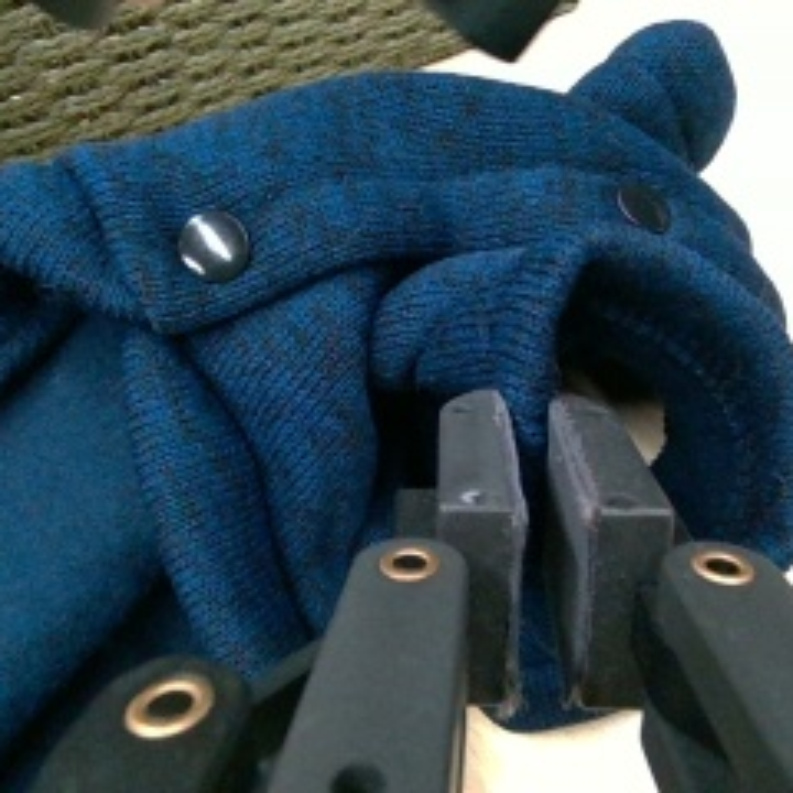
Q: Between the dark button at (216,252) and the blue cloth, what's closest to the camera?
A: Looks like the dark button.
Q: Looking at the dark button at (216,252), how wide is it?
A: 1.2 cm
